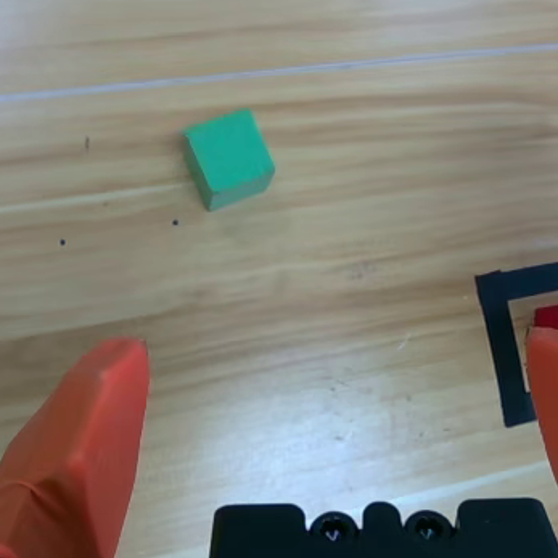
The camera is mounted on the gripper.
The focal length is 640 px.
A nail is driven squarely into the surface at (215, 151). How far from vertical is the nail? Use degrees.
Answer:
1 deg
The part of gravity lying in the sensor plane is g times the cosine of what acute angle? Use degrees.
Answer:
77 deg
